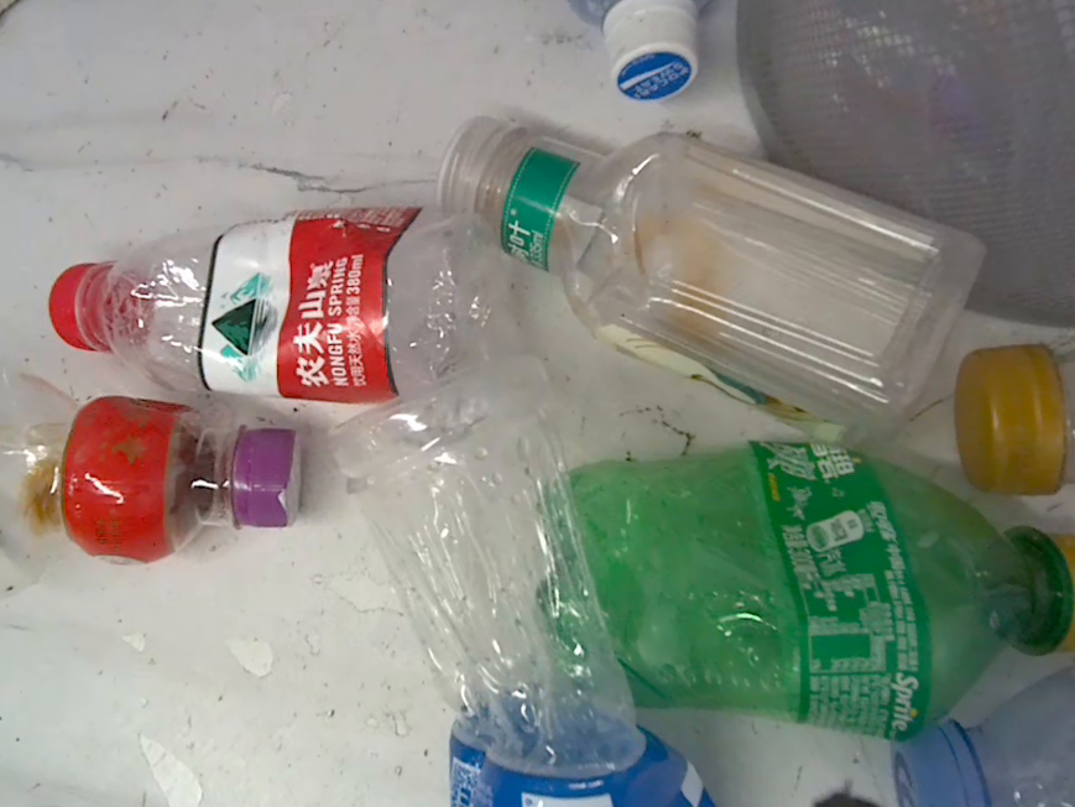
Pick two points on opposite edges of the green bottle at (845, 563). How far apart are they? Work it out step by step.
Real size: about 7.1 cm
Edges: (825, 724), (860, 454)
Size in pixels = sqrt((860 - 825)^2 + (724 - 454)^2) = 272 px
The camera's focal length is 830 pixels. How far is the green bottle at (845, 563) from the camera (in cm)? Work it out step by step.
Distance = focal length * real size / size in pixels = 830 * 7.1 / 272 = 21.7 cm
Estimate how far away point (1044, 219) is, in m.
0.216
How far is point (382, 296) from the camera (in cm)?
25.2
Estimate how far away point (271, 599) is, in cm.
29.7
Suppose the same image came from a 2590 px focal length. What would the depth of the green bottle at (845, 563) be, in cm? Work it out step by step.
Distance = focal length * real size / size in pixels = 2590 * 7.1 / 272 = 67.6 cm
